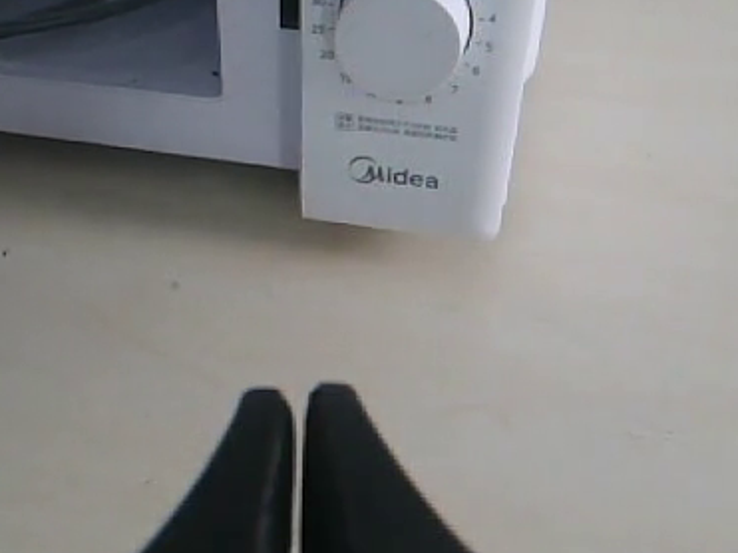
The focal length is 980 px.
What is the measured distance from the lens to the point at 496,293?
0.402m

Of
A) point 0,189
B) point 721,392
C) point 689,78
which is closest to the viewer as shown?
point 721,392

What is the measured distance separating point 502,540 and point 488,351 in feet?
0.268

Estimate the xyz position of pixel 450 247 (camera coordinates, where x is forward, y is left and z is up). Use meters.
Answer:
(0.423, -0.035, 0.013)

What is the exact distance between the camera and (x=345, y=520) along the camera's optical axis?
0.296ft

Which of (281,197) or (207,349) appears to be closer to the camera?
(207,349)

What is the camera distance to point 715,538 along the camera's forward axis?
31.9 cm

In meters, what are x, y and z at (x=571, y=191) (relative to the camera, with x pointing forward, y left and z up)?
(0.458, -0.093, 0.039)

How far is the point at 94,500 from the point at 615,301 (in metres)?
0.213

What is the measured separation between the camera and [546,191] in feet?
1.501

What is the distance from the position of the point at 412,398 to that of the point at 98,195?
0.182 metres

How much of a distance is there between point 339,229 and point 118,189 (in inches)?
4.17

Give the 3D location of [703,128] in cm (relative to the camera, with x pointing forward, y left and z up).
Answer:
(50.4, -16.8, 7.5)

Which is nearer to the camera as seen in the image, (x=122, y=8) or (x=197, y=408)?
(x=197, y=408)

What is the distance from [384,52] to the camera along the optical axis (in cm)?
33.6

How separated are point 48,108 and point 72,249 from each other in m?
0.069

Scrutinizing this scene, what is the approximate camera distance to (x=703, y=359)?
37.8cm

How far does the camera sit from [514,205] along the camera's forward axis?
1.472 ft

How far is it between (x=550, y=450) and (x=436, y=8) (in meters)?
0.153

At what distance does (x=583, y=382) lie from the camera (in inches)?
14.44

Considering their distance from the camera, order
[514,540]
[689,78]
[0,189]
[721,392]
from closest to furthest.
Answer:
1. [514,540]
2. [721,392]
3. [0,189]
4. [689,78]

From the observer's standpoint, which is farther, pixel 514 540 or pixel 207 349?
pixel 207 349

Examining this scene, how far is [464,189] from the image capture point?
1.250 ft
